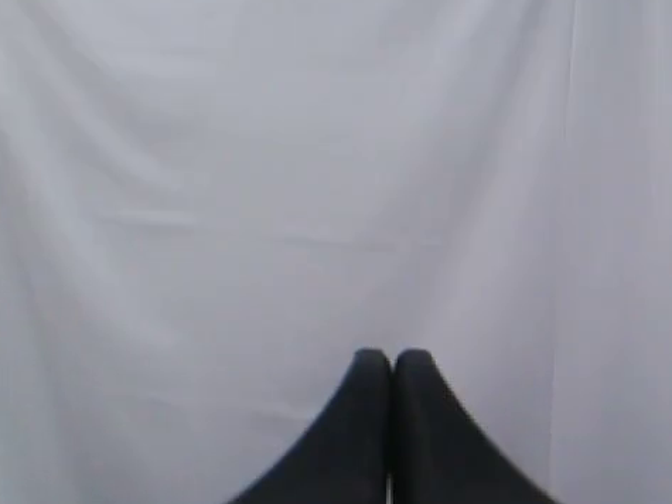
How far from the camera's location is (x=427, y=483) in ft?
0.25

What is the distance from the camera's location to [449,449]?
0.08 metres

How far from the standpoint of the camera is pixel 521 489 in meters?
0.08

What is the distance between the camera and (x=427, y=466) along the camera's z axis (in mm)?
80

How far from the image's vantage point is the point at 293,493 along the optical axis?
0.08 m

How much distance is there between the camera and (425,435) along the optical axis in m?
0.09

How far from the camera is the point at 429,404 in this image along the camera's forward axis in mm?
98
